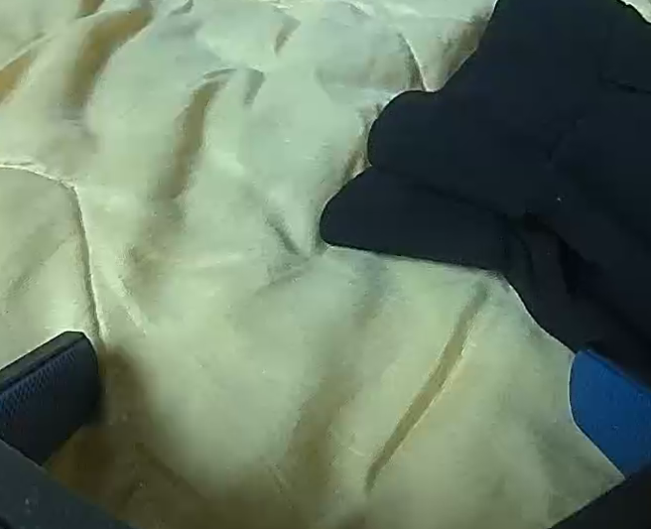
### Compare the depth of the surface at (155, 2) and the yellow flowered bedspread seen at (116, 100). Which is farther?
the surface at (155, 2)

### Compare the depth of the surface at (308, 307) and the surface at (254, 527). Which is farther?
the surface at (308, 307)

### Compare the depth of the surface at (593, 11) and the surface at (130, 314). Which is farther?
the surface at (593, 11)

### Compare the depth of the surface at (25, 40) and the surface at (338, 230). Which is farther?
the surface at (25, 40)

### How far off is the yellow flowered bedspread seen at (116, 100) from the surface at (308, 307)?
around 9.7 cm

